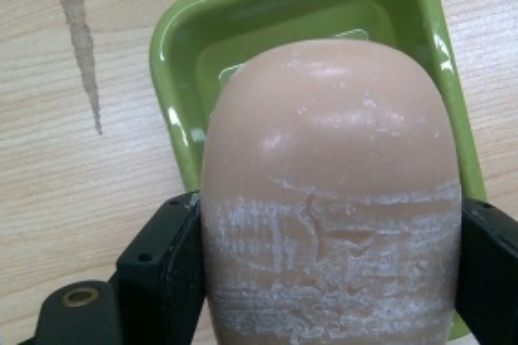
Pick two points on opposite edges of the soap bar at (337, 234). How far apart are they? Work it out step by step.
Physical size ≈ 5.1 cm
Edge pixels: (203, 234), (458, 234)
Apparent size = 458 - 203 = 255 px
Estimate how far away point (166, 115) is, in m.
0.126
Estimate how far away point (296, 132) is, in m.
0.070
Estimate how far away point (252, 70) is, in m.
0.078
